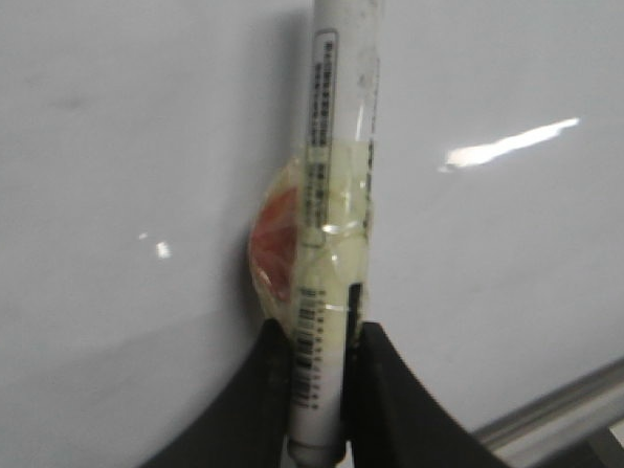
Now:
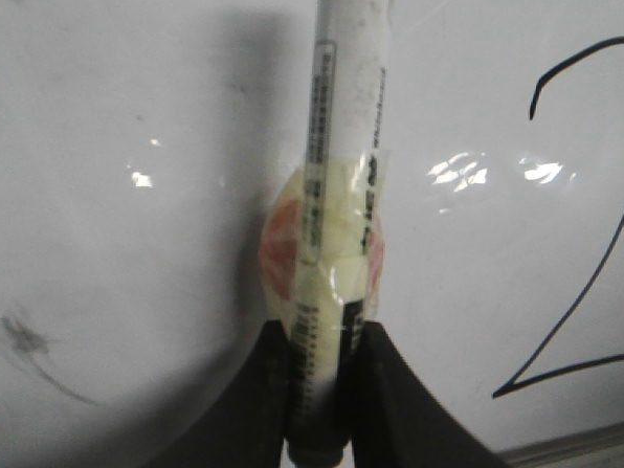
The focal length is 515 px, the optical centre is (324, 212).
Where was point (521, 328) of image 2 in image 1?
[481, 285]
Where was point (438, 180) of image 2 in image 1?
hidden
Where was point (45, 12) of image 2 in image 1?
out of view
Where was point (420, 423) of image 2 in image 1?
on the gripper
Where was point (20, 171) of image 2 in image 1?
out of view
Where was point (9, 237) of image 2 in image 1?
out of view
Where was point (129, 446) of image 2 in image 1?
out of view
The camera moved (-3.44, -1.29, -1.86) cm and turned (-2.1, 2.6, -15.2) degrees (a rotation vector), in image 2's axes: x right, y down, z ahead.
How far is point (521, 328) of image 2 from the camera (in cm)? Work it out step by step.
In image 1: (481, 285)
Lens distortion: small
With the camera's turn undone = (481, 285) rotated by (2.1, -2.6, 15.2) degrees = (434, 300)
Shift in x = 434 − 521 = -87 px
Pixels from centre = 434 − 324 = 110 px
Depth = (focal length × move right − pixels from centre × move ahead) ÷ shift = (515 × (-3.44) − 110 × (-1.86)) ÷ (-87) = (-1771.6 − (-204.6)) ÷ (-87) = -1567 ÷ (-87) = 18.0 cm
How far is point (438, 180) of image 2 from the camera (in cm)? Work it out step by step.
In image 1: hidden, so can't triangulate
Estimated depth ≈ 15.7 cm
